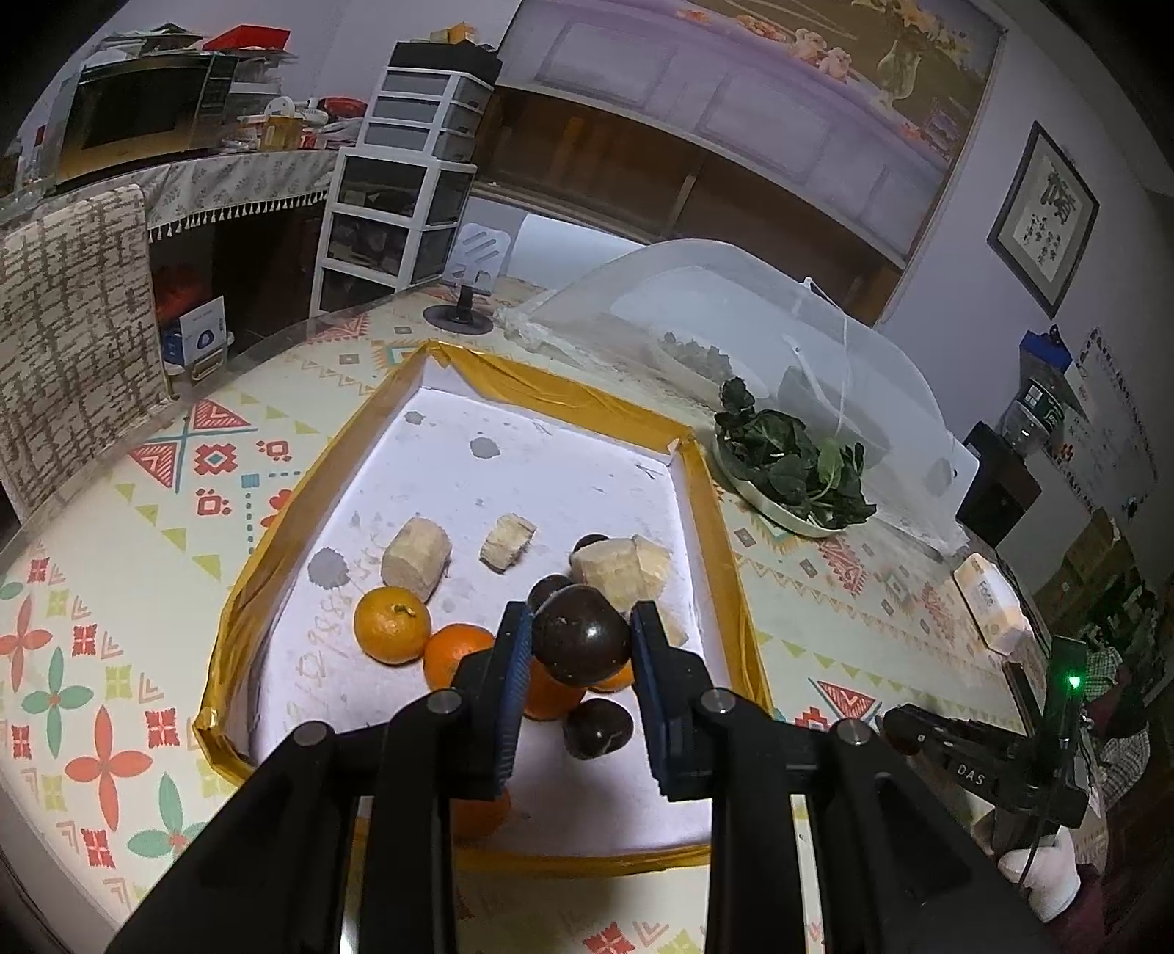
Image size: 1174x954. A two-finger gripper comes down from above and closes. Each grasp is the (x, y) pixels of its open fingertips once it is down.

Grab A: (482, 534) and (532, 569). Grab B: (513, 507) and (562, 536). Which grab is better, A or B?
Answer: A

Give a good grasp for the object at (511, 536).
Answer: [[474, 533], [536, 575]]

